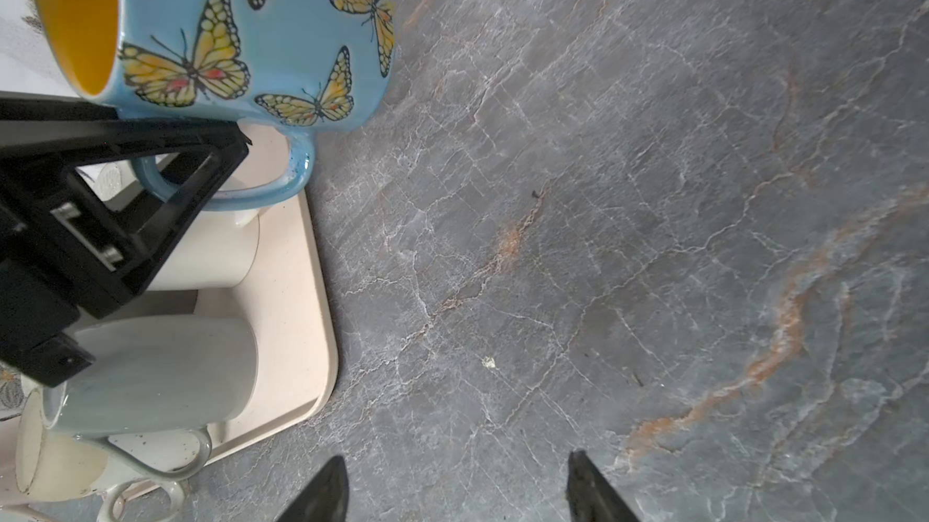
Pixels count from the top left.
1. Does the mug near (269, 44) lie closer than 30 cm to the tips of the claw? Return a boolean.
True
